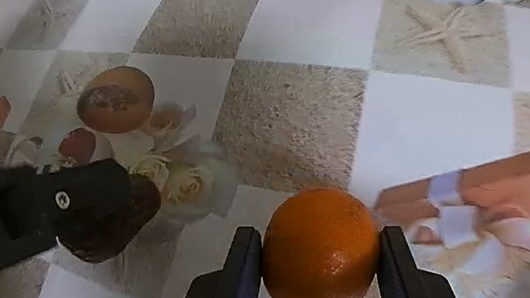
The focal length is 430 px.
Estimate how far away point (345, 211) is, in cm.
11.3
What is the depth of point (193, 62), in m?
0.212
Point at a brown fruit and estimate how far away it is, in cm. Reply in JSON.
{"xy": [322, 236], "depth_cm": 10.9}
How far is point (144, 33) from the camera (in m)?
0.230
